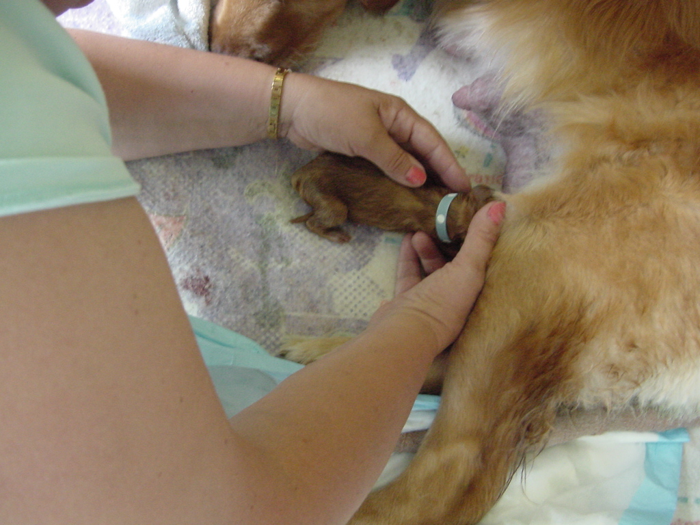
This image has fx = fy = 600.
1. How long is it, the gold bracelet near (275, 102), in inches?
2.3 in
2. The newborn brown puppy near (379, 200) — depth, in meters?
0.524 m
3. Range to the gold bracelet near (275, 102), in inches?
19.2 in
